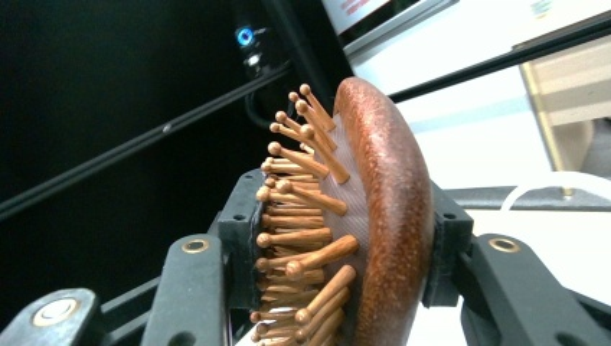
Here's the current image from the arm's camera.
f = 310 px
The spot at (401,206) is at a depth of 7 cm.
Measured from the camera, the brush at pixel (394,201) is 7 cm away.
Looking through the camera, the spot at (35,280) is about 100 cm away.
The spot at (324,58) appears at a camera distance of 143 cm.
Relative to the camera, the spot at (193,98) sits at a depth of 128 cm.
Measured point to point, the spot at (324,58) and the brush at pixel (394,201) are 146 cm apart.
